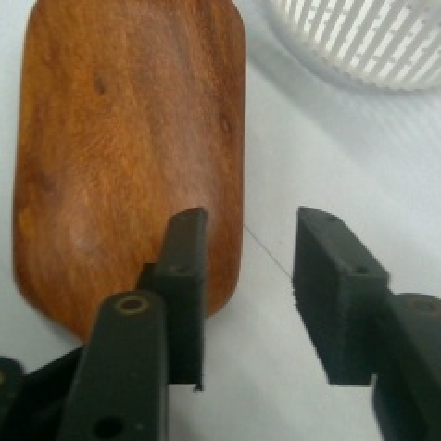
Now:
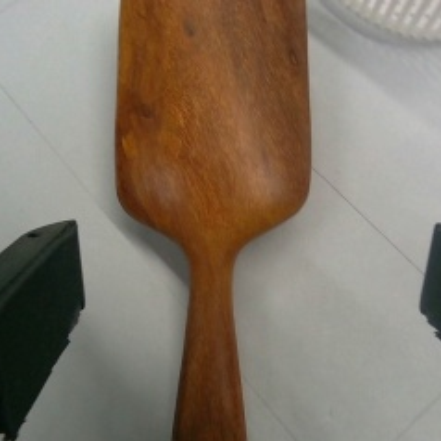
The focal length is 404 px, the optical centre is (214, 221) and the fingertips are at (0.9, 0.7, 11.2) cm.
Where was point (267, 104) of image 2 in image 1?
[190, 182]
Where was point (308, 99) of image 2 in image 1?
[242, 170]
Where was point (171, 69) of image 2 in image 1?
[76, 133]
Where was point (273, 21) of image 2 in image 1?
[202, 78]
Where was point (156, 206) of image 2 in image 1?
[54, 299]
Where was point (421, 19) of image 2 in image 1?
[385, 64]
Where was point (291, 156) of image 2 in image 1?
[216, 245]
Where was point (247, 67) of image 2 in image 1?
[167, 136]
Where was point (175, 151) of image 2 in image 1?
[77, 235]
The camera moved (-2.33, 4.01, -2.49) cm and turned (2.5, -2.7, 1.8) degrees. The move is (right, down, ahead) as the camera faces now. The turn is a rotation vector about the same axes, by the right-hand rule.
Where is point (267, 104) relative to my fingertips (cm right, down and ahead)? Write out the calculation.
In image 1: (190, 182)
Lens distortion: small
With the camera's turn undone = (190, 182) rotated by (-2.5, 2.7, -1.8) degrees = (208, 200)
Disparity in y = 200 - 104 = 96 px
Pixels from centre = 200 - 221 = -21 px
Depth = (focal length × move down - pixels from centre × move ahead) / disparity = (404 × 4.01 - (-21) × (-2.49)) / 96 = (1620.04 - 52.29) / 96 = 1567.75 / 96 = 16.3 cm
Right of the camera = (x - centre x) × depth / focal length = (267 - 214) × 16.3 / 404 = 2.1 cm
Down from the camera = (y - centre y) × depth / focal length = (104 - 221) × 16.3 / 404 = -4.7 cm
From the fingertips = (right, down, depth) - fingertips = (2.1, -4.7, 16.3) - (0.9, 0.7, 11.2) = (1.2, -5.4, 5.1) cm
Is that point where the fingertips would close? no
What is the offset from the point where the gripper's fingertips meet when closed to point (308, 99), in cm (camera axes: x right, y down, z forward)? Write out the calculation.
In image 1: (242, 170)
Lens distortion: small
With the camera's turn undone = (242, 170) rotated by (-2.5, 2.7, -1.8) degrees = (260, 186)
Disparity in y = 186 - 99 = 87 px
Pixels from centre = 186 - 221 = -35 px
Depth = (focal length × move down - pixels from centre × move ahead) / disparity = (404 × 4.01 - (-35) × (-2.49)) / 87 = (1620.04 - 87.15) / 87 = 1532.89 / 87 = 17.6 cm
Right of the camera = (x - centre x) × depth / focal length = (308 - 214) × 17.6 / 404 = 4.1 cm
Down from the camera = (y - centre y) × depth / focal length = (99 - 221) × 17.6 / 404 = -5.3 cm
From the fingertips = (right, down, depth) - fingertips = (4.1, -5.3, 17.6) - (0.9, 0.7, 11.2) = (3.2, -6.0, 6.4) cm
Is that point where the fingertips would close? no
